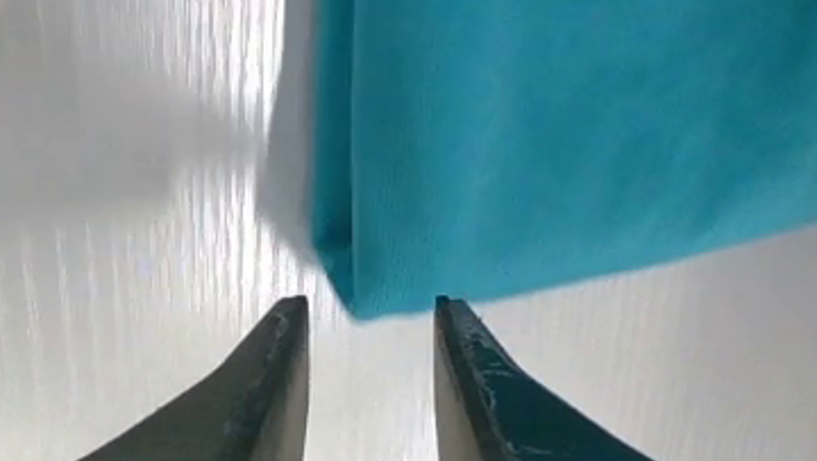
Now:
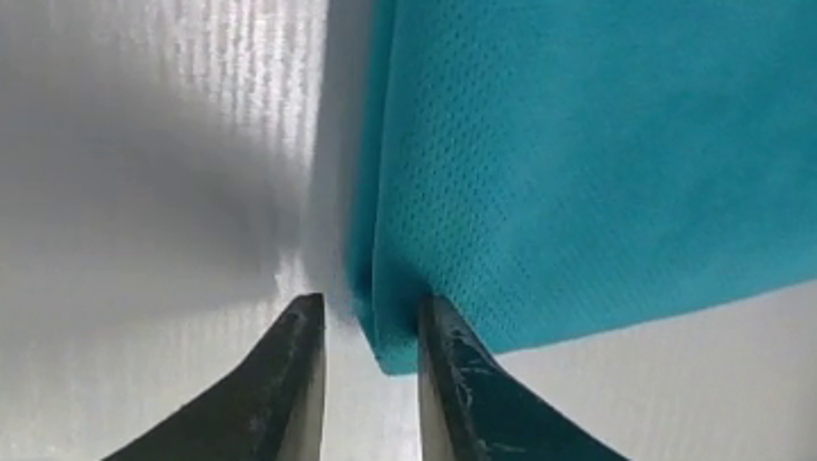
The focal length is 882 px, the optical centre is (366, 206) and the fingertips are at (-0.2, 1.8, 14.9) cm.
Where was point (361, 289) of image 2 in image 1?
[326, 247]
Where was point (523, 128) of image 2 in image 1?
[466, 101]
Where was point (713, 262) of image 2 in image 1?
[650, 220]
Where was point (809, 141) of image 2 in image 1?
[726, 109]
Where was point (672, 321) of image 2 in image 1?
[621, 277]
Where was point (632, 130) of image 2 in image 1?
[564, 101]
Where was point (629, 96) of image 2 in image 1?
[556, 71]
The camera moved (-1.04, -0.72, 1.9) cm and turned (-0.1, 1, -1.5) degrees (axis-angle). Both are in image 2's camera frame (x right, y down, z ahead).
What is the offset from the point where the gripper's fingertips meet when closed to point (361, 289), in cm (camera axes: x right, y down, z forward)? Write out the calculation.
Match in image 1: (326, 247)
Lens distortion: small
Without the rotation = (326, 247) rotated by (0.1, -1, 1.5) degrees = (310, 244)
Shift in x = 310 - 361 = -51 px
Pixels from centre = 310 - 366 = -56 px
Depth = (focal length * move right - pixels from centre * move ahead) / shift = (882 * (-1.04) - (-56) * 1.9) / (-51) = (-917.28 - (-106.4)) / (-51) = -810.88 / (-51) = 15.9 cm
Right of the camera = (x - centre x) * depth / focal length = (361 - 366) * 15.9 / 882 = -0.1 cm
Down from the camera = (y - centre y) * depth / focal length = (289 - 206) * 15.9 / 882 = 1.5 cm
From the fingertips = (right, down, depth) - fingertips = (-0.1, 1.5, 15.9) - (-0.2, 1.8, 14.9) = (0.1, -0.3, 1.0) cm
Is that point where the fingertips would close? maybe
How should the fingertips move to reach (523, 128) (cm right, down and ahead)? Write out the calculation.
Match in image 1: (466, 101)
Lens distortion: small
Without the rotation = (466, 101) rotated by (0.1, -1, 1.5) degrees = (453, 102)
Shift in x = 453 - 523 = -70 px
Pixels from centre = 453 - 366 = 87 px
Depth = (focal length * move right - pixels from centre * move ahead) / shift = (882 * (-1.04) - 87 * 1.9) / (-70) = (-917.28 - 165.3) / (-70) = -1082.58 / (-70) = 15.5 cm
Right of the camera = (x - centre x) * depth / focal length = (523 - 366) * 15.5 / 882 = 2.8 cm
Down from the camera = (y - centre y) * depth / focal length = (128 - 206) * 15.5 / 882 = -1.4 cm
From the fingertips = (right, down, depth) - fingertips = (2.8, -1.4, 15.5) - (-0.2, 1.8, 14.9) = (3.0, -3.2, 0.6) cm
Is that point where the fingertips would close? no
